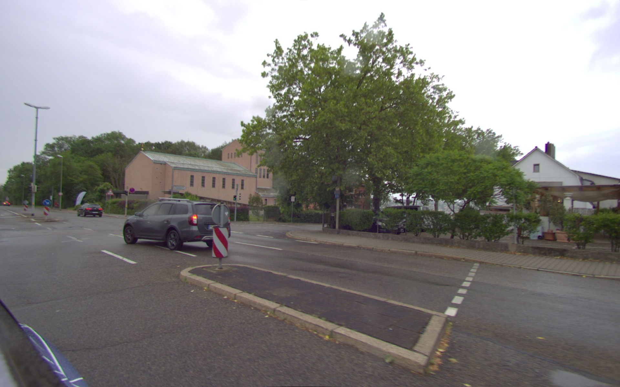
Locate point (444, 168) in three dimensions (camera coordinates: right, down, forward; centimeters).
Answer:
(627, -106, 1454)

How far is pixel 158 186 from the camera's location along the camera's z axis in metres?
63.7

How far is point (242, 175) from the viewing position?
74.7m

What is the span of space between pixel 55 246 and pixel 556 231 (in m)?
19.9

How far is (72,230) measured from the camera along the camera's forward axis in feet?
54.7

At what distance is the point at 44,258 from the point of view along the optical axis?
27.2 feet

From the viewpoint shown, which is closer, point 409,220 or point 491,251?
point 491,251

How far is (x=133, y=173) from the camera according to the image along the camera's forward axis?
6964 cm

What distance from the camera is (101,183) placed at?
74.2m

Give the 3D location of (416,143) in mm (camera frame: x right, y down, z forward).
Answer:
(6940, -2987, 20167)

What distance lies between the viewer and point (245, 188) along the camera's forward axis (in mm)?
75382

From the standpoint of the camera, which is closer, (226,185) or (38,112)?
(38,112)

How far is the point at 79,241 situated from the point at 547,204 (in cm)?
2291

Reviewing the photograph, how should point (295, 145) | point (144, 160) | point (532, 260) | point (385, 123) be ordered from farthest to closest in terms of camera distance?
point (144, 160)
point (295, 145)
point (385, 123)
point (532, 260)

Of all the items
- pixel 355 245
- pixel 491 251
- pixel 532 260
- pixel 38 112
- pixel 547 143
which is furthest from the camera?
pixel 547 143

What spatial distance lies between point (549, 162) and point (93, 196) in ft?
257

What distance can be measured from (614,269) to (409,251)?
5.34 m

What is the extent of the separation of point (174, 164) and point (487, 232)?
63.2 m

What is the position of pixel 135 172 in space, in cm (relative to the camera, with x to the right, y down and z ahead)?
(-3614, -413, 6860)

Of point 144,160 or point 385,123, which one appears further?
point 144,160

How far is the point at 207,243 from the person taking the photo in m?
11.2

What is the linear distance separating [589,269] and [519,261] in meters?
1.58

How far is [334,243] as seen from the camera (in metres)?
14.3
